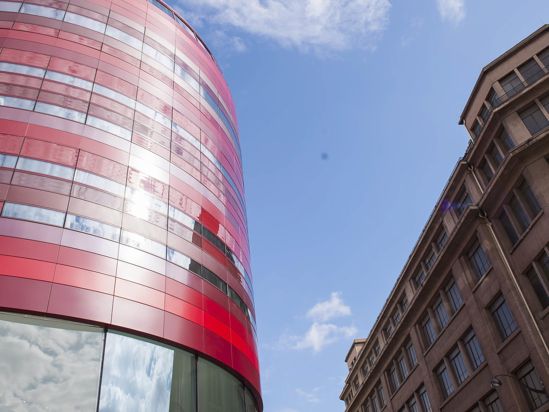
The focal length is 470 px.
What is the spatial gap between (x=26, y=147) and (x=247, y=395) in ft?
55.7

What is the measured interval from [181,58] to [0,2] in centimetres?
1179

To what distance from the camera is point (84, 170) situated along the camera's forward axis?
79.1 ft

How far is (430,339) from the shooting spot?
3852 cm

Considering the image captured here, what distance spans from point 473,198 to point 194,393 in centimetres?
2239

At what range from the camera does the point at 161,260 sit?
24.0 m

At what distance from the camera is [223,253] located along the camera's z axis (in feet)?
94.7

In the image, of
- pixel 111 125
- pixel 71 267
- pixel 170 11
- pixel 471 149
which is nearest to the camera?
pixel 71 267

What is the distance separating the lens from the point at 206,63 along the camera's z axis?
40467mm

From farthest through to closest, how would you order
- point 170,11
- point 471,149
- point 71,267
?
point 170,11 > point 471,149 > point 71,267

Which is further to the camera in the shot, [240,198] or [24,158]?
[240,198]

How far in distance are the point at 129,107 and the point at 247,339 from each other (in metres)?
15.5

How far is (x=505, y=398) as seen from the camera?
2710cm

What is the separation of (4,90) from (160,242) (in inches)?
451

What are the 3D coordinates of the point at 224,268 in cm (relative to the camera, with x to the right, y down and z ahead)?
(-296, 373, 2828)

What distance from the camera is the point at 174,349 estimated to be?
2202 cm

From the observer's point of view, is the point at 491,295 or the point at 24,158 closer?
the point at 24,158

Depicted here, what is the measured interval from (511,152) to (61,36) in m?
27.8

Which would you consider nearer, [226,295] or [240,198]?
[226,295]

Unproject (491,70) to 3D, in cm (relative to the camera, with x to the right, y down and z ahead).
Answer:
(1559, -971, 3286)

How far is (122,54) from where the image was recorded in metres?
31.1

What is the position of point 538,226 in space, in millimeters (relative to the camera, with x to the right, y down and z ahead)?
(14645, 1130, 25238)

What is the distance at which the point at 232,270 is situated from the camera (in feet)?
96.0
